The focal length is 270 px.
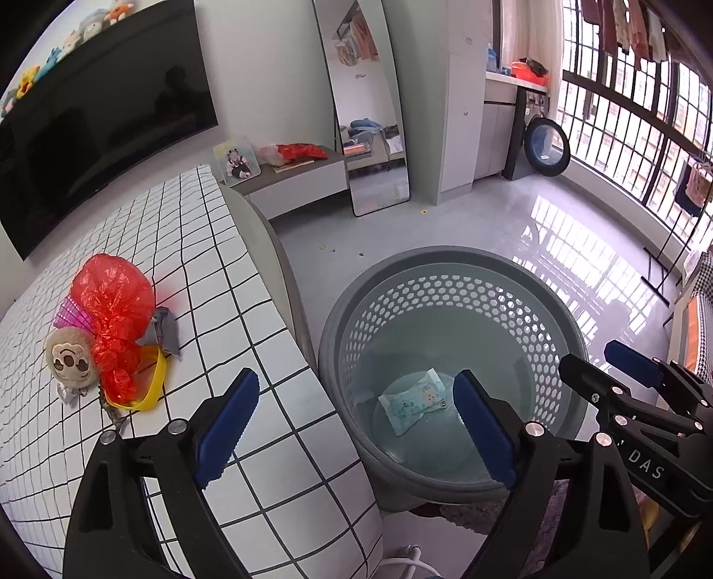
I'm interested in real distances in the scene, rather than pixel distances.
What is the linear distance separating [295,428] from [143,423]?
0.140 m

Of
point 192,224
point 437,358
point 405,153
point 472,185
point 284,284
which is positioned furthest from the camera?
point 472,185

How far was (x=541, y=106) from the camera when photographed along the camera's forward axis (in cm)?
147.4

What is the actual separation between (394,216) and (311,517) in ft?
5.278

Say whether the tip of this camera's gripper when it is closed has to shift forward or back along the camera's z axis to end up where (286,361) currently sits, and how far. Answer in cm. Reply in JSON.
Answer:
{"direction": "forward", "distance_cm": 6.4}

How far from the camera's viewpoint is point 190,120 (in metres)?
0.908

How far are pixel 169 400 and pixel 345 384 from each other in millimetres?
156

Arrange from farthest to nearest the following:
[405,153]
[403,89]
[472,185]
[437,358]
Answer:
1. [472,185]
2. [405,153]
3. [403,89]
4. [437,358]

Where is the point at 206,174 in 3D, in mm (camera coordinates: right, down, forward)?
(-323, -265, 480)

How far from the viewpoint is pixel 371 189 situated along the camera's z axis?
154.4 centimetres

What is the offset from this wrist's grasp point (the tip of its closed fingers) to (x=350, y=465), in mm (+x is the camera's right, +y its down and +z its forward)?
(-4, 76, 27)

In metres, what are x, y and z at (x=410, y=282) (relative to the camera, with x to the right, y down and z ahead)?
(0.064, -0.019, 0.322)

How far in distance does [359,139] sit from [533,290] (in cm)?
139.8

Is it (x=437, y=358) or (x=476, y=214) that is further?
(x=476, y=214)

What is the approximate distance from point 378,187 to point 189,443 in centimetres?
166.3

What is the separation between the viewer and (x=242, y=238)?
0.303m

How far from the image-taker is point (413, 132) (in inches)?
56.03

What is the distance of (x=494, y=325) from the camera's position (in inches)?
13.24

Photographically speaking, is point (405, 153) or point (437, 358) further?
point (405, 153)

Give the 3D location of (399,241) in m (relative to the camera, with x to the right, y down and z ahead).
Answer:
(0.229, -0.302, 1.425)

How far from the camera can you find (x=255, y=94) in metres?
1.025

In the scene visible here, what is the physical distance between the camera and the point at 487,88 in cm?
122.6

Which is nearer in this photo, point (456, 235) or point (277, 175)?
point (277, 175)

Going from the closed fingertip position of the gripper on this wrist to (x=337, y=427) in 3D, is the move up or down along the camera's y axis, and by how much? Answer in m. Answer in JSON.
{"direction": "down", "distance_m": 0.052}

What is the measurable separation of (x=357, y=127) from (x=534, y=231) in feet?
4.152

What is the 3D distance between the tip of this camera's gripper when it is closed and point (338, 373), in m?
0.099

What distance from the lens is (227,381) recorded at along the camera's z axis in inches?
7.31
